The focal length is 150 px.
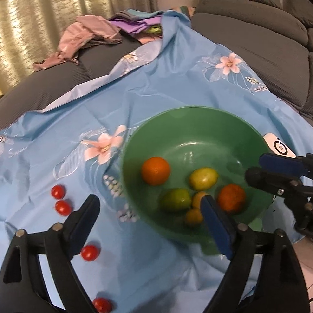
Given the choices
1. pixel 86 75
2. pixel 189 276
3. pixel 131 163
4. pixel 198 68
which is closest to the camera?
pixel 189 276

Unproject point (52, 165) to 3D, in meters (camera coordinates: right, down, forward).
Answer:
(-0.239, 0.021, 0.279)

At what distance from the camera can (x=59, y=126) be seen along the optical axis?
39.3 centimetres

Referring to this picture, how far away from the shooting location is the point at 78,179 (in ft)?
0.84

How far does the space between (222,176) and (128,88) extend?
35.0cm

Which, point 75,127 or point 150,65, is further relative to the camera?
point 150,65

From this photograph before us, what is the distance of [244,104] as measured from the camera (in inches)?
14.41

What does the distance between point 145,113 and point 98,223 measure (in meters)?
0.28

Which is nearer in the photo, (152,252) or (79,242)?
(79,242)

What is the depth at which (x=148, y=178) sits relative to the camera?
216 mm

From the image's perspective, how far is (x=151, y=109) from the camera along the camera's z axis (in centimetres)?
37.1

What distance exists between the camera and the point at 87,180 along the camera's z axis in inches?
9.62

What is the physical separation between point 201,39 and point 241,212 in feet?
2.24

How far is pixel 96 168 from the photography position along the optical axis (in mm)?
232

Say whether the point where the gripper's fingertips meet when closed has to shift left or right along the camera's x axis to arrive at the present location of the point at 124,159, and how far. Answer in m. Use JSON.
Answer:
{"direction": "left", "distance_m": 0.036}

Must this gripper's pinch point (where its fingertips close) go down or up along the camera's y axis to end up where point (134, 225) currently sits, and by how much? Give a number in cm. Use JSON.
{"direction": "down", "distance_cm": 5.4}

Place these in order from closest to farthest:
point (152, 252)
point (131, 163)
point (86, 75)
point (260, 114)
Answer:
point (152, 252) → point (131, 163) → point (260, 114) → point (86, 75)

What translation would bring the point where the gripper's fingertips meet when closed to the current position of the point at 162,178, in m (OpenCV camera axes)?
(0.013, -0.002, 0.088)

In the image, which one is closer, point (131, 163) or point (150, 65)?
point (131, 163)

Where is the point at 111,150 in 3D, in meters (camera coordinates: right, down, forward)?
(-0.080, -0.011, 0.252)

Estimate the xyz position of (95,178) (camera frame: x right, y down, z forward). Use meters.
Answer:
(-0.102, 0.036, 0.230)

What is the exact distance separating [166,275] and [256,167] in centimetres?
15.2

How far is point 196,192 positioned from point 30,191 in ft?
1.07

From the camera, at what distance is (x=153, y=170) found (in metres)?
0.21

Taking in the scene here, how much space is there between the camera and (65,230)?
0.206 feet

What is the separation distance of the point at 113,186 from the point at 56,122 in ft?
1.25

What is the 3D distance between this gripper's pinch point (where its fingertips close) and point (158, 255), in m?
0.09
